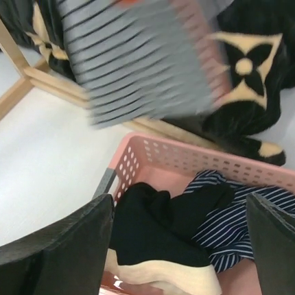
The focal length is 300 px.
Q1. In this picture, how far from the camera is the basket near (x=222, y=160) (cm)?
A1. Approx. 40.5 centimeters.

Q2. need to line the fingers up with the navy striped underwear near (x=238, y=222), which way, left or right?
A2. Right.

Q3. Does the black underwear near (x=149, y=219) appear on the right-hand side relative to the gripper? Answer yes or no.
A3. No.

Q4. Give the horizontal offset in the image from the fingertips to the basket near (x=222, y=160). (Unit: cm)
A4. 5.6 centimeters to the right.

Q5. how far do I still have to push forward to be even with the black underwear near (x=149, y=219)
(Unit: cm)
A5. Approx. 8.9 centimeters.

